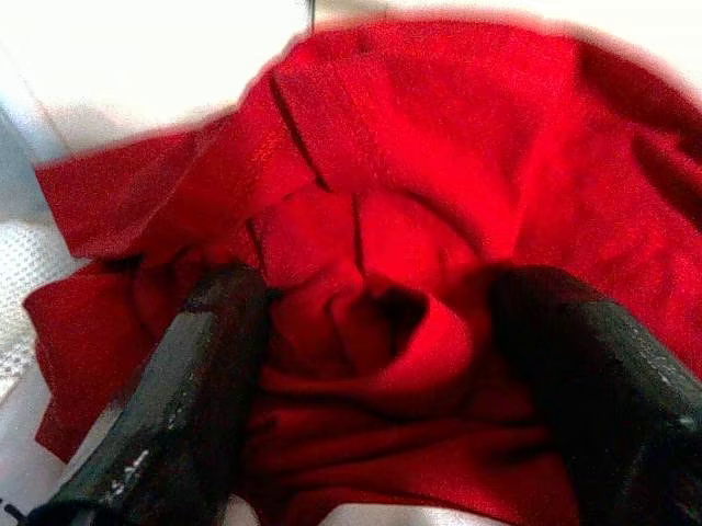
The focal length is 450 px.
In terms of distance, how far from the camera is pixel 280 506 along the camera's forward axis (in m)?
0.07

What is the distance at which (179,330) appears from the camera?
6.8 centimetres

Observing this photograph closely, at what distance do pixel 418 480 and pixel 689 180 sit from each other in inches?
3.72

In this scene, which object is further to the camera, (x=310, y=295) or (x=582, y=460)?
(x=310, y=295)

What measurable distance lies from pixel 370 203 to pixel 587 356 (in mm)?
54

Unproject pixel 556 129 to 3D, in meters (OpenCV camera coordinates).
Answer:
(0.052, -0.032, 0.111)

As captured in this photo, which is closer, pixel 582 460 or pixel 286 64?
pixel 582 460

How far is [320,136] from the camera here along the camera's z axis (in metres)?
0.10

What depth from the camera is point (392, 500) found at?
6.6cm

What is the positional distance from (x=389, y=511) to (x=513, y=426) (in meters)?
0.03

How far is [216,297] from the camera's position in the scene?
0.255 feet

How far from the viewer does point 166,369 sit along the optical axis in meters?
0.06

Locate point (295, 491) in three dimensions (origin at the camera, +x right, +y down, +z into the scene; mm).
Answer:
(-9, 38, 73)

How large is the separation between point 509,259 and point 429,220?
0.79 inches

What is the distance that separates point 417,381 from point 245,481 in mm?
35

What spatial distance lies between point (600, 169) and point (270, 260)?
8.6 centimetres

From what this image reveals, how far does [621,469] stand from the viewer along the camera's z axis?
0.06m

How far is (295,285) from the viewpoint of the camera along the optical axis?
3.72 inches

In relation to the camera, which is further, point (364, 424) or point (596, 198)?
point (596, 198)

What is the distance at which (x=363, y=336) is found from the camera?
88 millimetres

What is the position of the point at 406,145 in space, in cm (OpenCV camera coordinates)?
(1.3, -2.5, 10.0)
